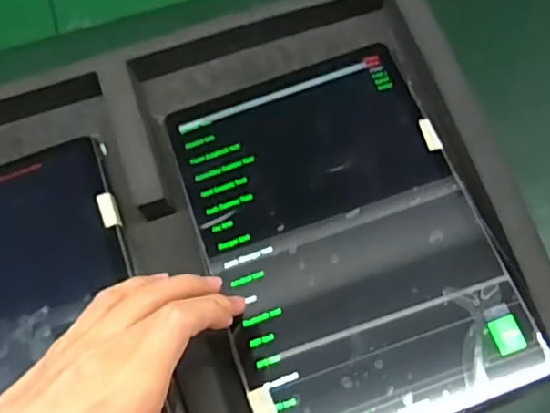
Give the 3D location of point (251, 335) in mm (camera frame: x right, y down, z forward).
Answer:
(-12, 76, 329)

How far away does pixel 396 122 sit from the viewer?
37.7 centimetres

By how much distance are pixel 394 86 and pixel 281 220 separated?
0.123 metres

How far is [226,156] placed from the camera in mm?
391

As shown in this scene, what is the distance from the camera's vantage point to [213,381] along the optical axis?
32.6 centimetres

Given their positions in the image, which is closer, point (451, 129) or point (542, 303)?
point (542, 303)

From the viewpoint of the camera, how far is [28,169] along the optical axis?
406mm

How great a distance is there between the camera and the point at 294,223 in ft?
1.179

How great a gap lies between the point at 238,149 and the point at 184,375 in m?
0.152

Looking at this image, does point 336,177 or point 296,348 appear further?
point 336,177

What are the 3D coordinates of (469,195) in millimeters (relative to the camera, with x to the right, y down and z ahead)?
(123, -6, 345)

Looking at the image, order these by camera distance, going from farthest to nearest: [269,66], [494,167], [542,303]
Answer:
[269,66]
[494,167]
[542,303]

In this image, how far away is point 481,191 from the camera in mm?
346

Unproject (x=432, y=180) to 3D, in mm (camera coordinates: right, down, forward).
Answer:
(101, -15, 352)

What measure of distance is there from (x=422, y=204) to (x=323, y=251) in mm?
68

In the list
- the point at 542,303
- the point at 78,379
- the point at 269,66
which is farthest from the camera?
the point at 269,66

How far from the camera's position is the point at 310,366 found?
0.316 metres

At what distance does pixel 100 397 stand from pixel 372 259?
17.1cm

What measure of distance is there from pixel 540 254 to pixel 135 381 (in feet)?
0.785

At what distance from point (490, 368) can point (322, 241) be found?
125mm

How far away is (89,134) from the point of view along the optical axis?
0.416 m

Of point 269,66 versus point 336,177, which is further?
point 269,66

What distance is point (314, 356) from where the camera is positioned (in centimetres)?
31.8
